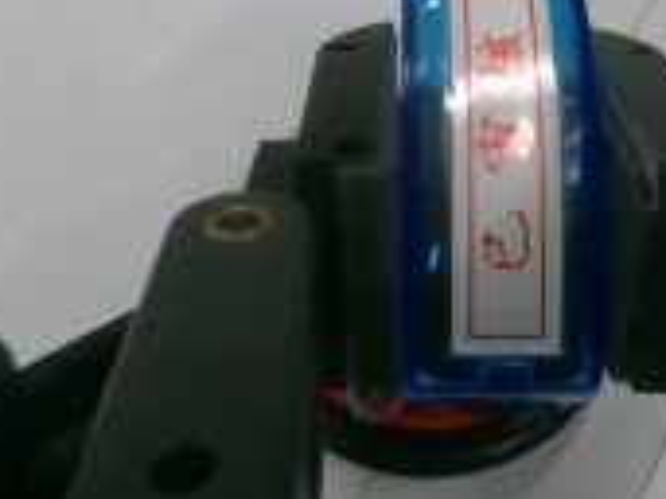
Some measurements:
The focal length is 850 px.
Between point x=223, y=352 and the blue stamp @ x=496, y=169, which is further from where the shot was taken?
The blue stamp @ x=496, y=169 lies farther out.

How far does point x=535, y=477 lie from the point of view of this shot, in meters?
Somewhere near 0.15 meters.

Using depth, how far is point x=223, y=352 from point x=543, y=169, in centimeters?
Estimated: 5 centimeters.

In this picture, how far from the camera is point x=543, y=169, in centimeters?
9 centimeters, roughly.

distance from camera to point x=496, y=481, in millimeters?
The camera is 147 millimeters from point x=496, y=481.

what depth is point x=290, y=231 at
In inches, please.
I'd say 3 inches.

